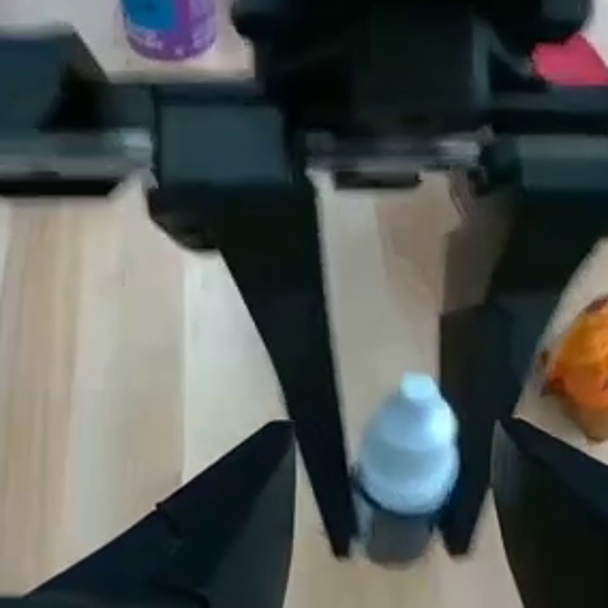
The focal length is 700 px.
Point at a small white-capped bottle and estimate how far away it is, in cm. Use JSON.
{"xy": [405, 461], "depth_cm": 11.8}
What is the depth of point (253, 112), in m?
0.120
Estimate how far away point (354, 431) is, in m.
0.276
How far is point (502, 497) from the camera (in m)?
0.103
